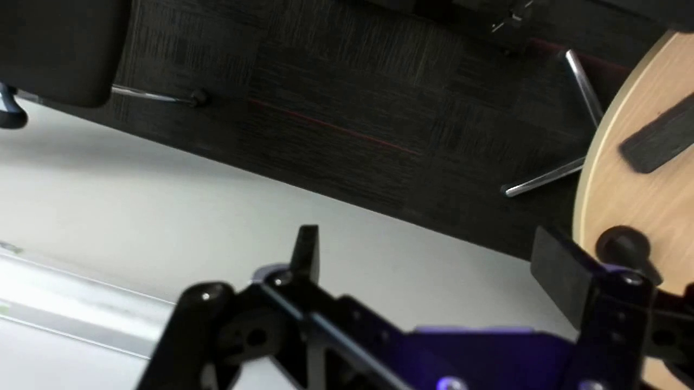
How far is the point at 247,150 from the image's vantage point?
1.36m

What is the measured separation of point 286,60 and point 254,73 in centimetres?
11.4

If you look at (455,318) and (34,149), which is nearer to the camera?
(455,318)

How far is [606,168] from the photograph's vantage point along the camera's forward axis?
1.889 feet

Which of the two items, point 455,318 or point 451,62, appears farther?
point 451,62

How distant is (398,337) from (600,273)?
3.11 inches

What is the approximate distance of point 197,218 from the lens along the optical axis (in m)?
0.86

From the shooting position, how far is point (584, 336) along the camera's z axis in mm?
85

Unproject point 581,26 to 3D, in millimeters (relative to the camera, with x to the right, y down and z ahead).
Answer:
(697, -512, 1199)

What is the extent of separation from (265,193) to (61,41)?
579 mm

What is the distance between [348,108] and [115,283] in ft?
2.96

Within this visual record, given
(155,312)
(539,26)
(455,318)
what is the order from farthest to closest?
(539,26) → (455,318) → (155,312)

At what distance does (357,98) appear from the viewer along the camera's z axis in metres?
1.29

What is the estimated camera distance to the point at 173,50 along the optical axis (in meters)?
1.30

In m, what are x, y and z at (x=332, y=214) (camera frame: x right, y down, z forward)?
(-0.050, 0.051, 1.143)

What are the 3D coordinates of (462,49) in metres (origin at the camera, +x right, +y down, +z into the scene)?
(0.349, -0.458, 1.238)

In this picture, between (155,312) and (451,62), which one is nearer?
(155,312)

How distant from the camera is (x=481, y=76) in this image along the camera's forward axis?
4.116 feet

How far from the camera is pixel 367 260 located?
0.91m

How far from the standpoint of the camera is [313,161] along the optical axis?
1353 millimetres

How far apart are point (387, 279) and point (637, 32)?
1.08m

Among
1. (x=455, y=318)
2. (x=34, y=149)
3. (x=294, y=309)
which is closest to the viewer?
(x=294, y=309)

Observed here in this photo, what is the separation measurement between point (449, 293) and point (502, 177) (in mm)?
607
